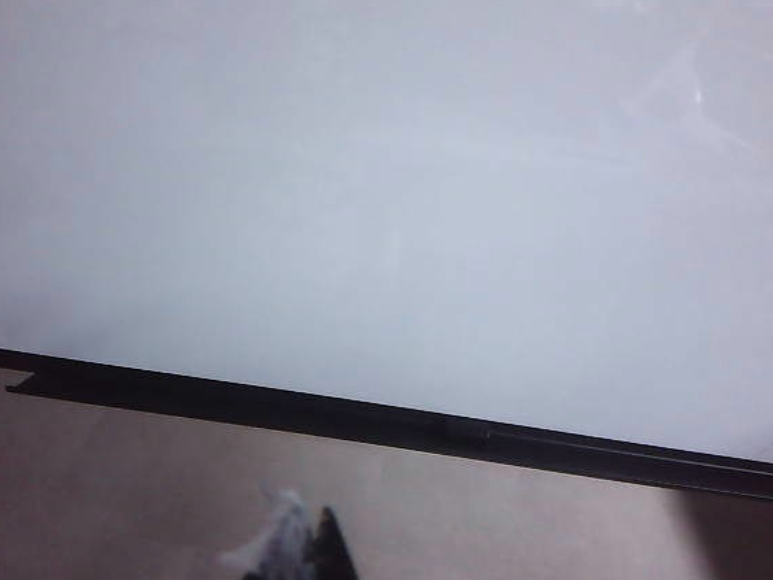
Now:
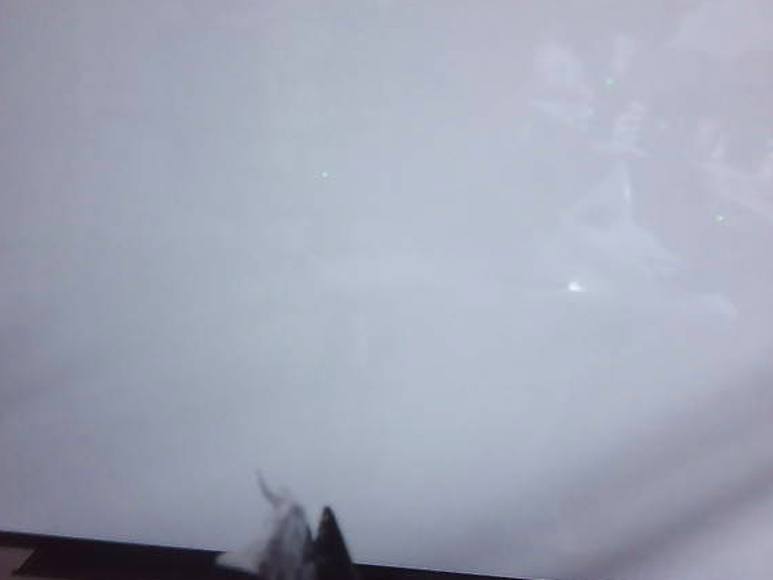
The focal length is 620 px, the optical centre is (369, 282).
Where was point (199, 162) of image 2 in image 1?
out of view
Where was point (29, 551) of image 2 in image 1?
[29, 373]
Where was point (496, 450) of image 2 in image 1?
[580, 272]
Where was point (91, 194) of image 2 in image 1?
out of view
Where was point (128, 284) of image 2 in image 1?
[139, 25]
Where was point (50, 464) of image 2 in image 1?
[51, 264]
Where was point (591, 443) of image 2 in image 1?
[699, 267]
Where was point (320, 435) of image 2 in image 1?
[367, 243]
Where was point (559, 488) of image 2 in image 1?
[652, 325]
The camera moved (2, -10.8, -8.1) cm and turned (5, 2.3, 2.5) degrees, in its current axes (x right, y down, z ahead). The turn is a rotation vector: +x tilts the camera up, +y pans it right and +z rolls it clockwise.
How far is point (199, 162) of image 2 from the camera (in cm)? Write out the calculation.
Match in image 1: out of view, so can't triangulate
Estimated depth ≈ 42.2 cm
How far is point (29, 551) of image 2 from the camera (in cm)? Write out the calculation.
Match in image 1: (29, 373)
Lens distortion: small
With the camera's turn undone = (29, 373) rotated by (-5, -2.3, -2.5) degrees = (-5, 448)
Disparity in y = 448 − 551 = -103 px
Pixels from centre = 448 − 282 = 166 px
Depth = (focal length × move down − pixels from centre × move ahead) ÷ disparity = (620 × (-10.8) − 166 × (-8.1)) ÷ (-103) = (-6696 − (-1344.6)) ÷ (-103) = -5351.4 ÷ (-103) = 52.0 cm
